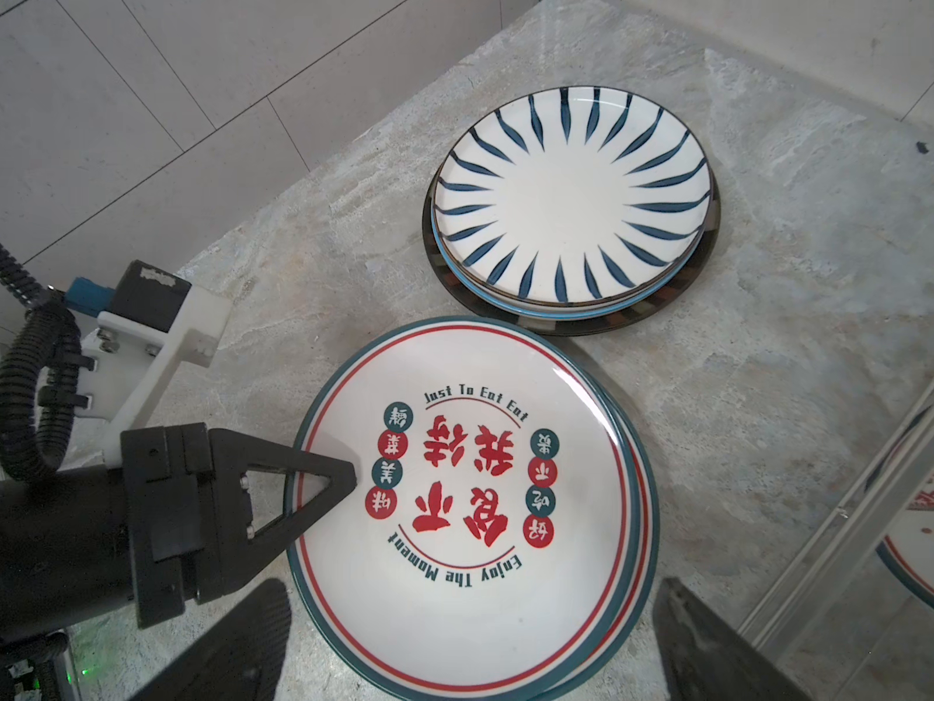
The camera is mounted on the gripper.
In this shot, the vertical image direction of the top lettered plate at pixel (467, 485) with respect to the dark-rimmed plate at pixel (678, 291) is down.
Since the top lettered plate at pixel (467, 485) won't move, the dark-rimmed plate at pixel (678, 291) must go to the left in the image to meet it.
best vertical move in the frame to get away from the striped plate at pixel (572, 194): down
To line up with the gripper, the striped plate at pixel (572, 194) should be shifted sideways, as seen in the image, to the left.
